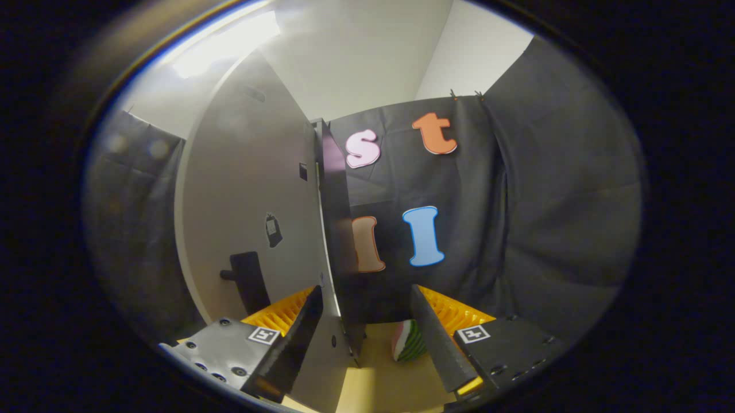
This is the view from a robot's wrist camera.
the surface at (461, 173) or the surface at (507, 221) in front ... surface at (507, 221)
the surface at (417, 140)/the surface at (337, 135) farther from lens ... surface at (337, 135)
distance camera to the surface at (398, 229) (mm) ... 797
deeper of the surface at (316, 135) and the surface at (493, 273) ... surface at (493, 273)
